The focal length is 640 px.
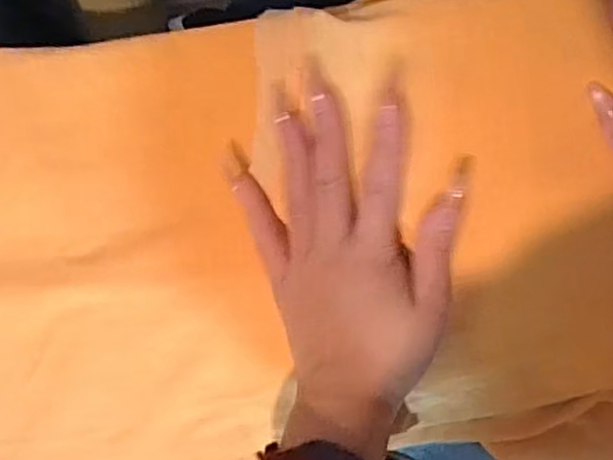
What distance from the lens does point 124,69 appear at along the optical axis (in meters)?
0.347

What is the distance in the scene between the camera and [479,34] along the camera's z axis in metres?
0.274

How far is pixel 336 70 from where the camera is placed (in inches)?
12.05

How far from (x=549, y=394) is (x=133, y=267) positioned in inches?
9.25

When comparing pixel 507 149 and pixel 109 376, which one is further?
pixel 109 376

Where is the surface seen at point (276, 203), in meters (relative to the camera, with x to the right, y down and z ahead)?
(-0.012, -0.014, 0.342)

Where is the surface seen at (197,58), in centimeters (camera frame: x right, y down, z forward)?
(-5.1, -8.9, 34.7)

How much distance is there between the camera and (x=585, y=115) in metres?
0.284

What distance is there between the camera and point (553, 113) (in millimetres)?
286

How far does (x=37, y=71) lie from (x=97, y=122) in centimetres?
3.4

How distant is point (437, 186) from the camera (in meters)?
0.301

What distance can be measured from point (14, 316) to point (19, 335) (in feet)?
0.036

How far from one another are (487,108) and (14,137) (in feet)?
0.763

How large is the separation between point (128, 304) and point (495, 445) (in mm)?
220

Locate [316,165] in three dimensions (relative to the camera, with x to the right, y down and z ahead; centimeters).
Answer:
(0.7, -3.2, 32.3)

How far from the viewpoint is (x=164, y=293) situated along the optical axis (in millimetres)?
380

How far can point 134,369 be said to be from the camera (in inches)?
15.46

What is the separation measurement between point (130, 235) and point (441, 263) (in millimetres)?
168

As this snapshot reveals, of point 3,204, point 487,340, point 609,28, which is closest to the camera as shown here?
point 609,28

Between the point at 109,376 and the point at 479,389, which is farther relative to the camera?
the point at 109,376

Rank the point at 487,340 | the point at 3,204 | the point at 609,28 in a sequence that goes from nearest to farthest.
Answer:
the point at 609,28
the point at 487,340
the point at 3,204

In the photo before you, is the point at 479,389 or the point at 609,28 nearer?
the point at 609,28

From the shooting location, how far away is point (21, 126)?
0.357 m
